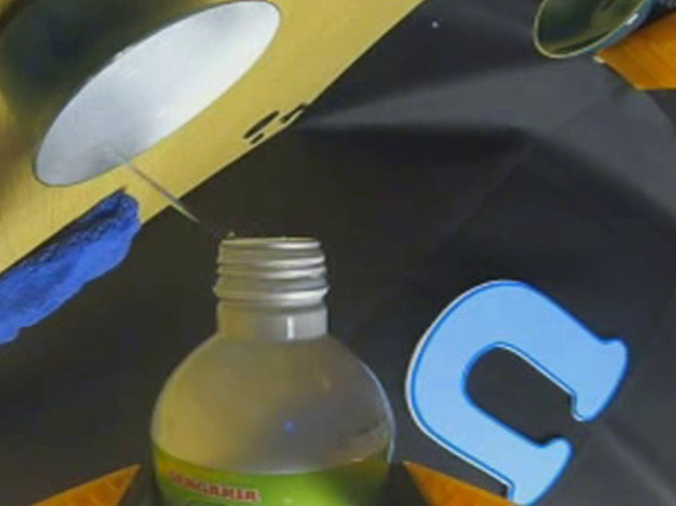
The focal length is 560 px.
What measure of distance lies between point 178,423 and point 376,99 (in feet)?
1.804

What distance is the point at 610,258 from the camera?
579mm

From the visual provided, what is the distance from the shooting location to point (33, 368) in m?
0.414

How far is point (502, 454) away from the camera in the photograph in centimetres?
52.4

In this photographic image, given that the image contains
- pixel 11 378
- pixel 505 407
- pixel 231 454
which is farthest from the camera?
pixel 505 407

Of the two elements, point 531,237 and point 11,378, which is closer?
point 11,378

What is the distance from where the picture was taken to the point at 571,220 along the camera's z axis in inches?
22.95

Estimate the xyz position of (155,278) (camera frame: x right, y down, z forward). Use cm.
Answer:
(-16.9, 2.6, 47.5)

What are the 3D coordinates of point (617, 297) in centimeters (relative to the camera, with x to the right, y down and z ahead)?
(33.9, 5.6, 58.1)

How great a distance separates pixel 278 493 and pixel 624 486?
71.3 centimetres

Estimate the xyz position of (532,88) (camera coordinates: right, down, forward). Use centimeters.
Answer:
(23.2, -21.7, 57.2)

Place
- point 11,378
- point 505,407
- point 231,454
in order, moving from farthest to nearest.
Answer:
point 505,407 → point 11,378 → point 231,454

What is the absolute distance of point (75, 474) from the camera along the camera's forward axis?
0.391m

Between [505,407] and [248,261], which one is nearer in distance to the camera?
[248,261]

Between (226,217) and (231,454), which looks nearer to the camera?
(231,454)

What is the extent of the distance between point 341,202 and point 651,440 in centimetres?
54.4

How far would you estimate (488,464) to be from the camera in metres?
0.516

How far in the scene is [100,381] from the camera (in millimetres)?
429

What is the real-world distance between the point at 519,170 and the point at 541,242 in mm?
97

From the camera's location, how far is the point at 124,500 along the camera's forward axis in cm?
10.4

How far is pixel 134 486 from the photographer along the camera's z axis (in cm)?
11.2

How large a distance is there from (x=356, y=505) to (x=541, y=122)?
0.574 metres

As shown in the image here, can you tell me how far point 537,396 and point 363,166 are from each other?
35.4 cm
